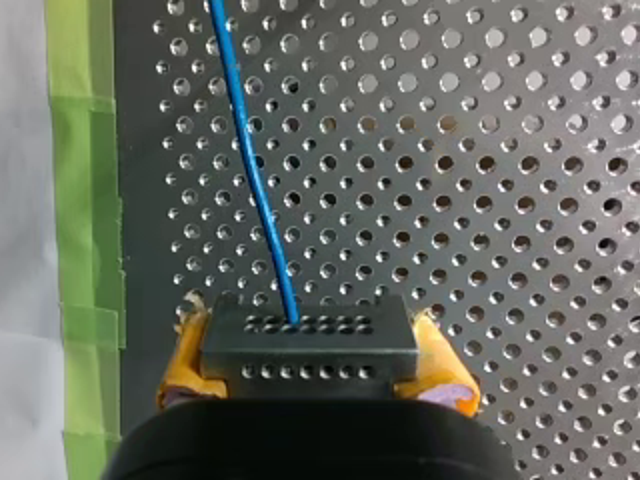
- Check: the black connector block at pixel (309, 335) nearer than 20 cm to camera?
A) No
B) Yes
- B
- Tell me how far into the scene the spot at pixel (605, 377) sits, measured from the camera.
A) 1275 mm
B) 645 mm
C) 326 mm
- C
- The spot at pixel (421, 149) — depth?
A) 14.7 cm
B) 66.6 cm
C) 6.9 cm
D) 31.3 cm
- D
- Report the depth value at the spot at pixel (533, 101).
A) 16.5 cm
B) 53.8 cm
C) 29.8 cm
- C
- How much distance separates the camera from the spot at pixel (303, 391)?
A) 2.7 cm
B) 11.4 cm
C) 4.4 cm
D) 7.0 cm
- B
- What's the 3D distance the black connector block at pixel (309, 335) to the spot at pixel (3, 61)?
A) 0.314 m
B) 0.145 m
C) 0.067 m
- A
